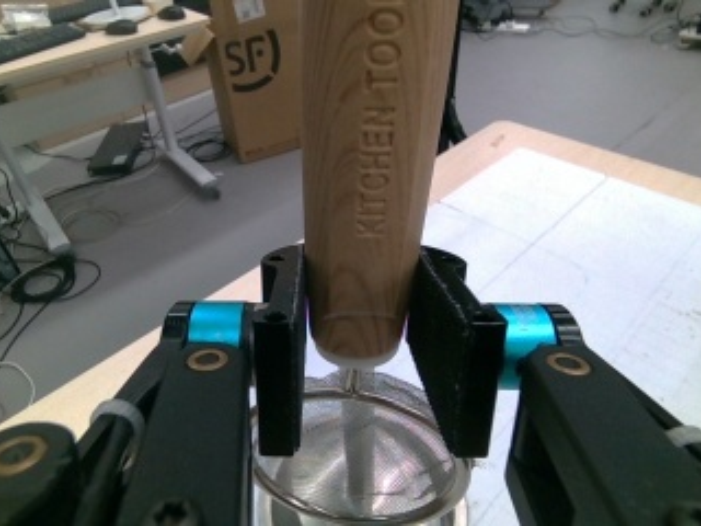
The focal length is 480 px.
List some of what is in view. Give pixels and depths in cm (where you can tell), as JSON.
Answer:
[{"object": "mesh", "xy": [364, 461]}, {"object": "handle", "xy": [375, 165], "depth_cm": 8.7}]

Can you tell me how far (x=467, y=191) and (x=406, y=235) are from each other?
573 mm

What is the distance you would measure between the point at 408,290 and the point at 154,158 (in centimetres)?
223.2

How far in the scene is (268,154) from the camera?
205.9 centimetres

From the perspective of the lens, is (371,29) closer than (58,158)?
Yes

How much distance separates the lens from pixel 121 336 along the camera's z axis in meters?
1.317

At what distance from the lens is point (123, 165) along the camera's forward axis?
198.6cm

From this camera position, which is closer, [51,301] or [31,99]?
[51,301]

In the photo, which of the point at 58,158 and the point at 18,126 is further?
the point at 58,158

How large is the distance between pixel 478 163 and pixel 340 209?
2.185 ft

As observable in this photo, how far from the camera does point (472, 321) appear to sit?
0.078 metres

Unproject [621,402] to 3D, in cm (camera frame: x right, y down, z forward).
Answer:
(3.5, 1.8, 6.5)

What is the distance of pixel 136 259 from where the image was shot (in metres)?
1.573

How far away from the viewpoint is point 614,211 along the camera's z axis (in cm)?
60.2

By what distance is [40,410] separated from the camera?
1.380 ft

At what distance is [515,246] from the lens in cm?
55.5

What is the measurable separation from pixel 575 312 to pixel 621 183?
0.871 ft

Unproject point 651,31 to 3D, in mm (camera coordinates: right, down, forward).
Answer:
(1825, -1409, 3027)
